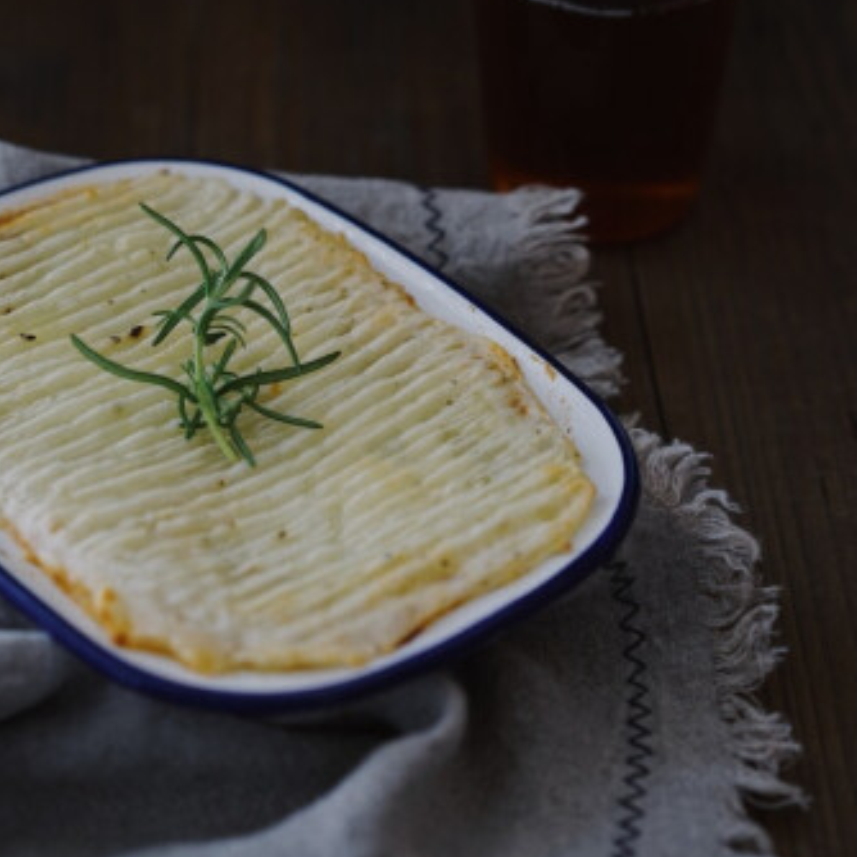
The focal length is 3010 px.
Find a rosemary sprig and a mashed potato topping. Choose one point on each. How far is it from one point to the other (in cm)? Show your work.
Rosemary sprig: at (219, 342), depth ≈ 69.2 cm
Mashed potato topping: at (170, 499), depth ≈ 65.0 cm
Offset across the image ≈ 3.4 cm
Depth offset = 69.2 − 65.0 = 4.2 cm
Total distance = √(offset across the image² + depth offset²) = √(3.4² + 4.2²) = 5.4 cm
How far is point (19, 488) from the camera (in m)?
0.650
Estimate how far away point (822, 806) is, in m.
0.648
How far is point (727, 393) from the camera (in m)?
0.764
